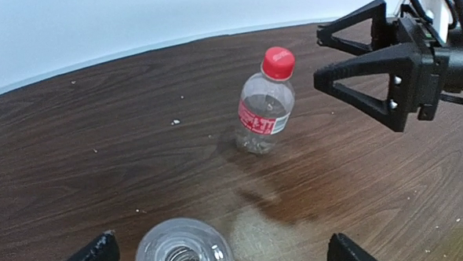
<question>For moving the red cap @ (278, 63) to the label, state the direction in the image: up or down.
Options: up | down</question>
<answer>down</answer>
<question>Does a forward translation of 10 cm carry the gripper's fingertips past the point level with the red cap @ (278, 63)?
Options: No | Yes</question>
<answer>No</answer>
<question>What lateral direction should the gripper take to retreat from the label?
Options: left | right</question>
<answer>left</answer>
<question>Measured directly from the gripper's fingertips, is the small bottle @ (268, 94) more than 10 cm away?
Options: Yes | No</question>
<answer>Yes</answer>
<question>Gripper needs to line up with the red cap @ (278, 63). Right or left?
Options: left | right</question>
<answer>right</answer>
